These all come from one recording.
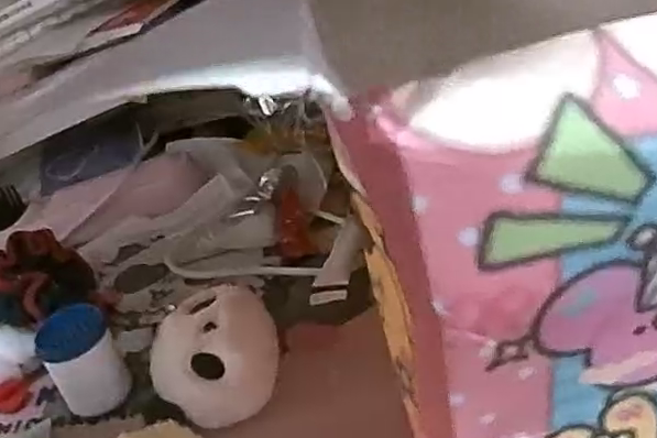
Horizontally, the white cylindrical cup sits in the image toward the left.
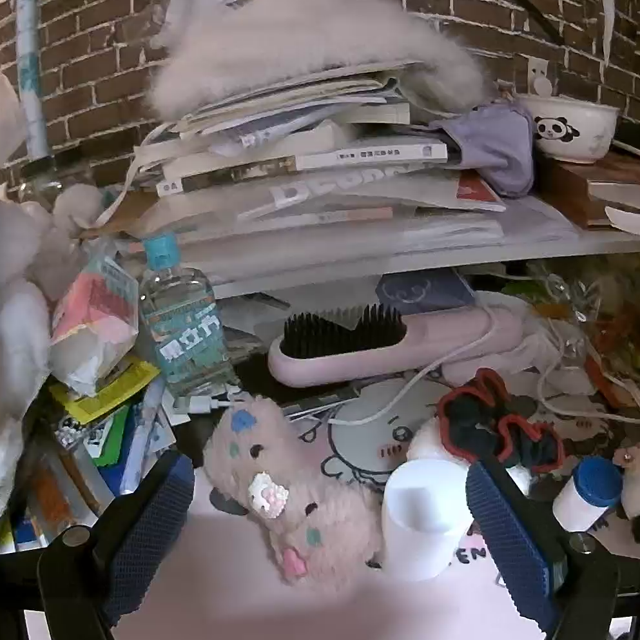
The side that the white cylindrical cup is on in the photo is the right.
